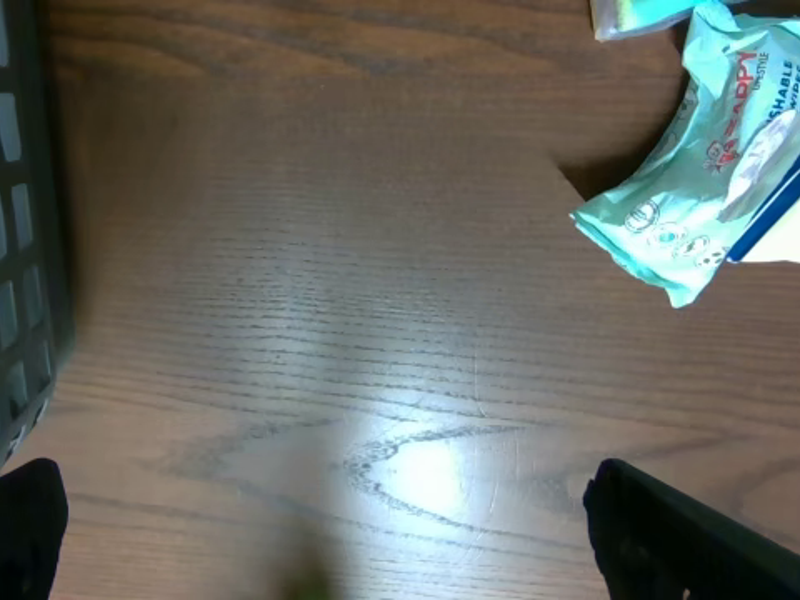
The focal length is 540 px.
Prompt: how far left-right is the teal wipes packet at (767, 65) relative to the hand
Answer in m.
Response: Right by 0.165 metres.

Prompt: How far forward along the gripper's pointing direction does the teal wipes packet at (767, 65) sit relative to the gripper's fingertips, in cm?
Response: Approx. 14.5 centimetres.

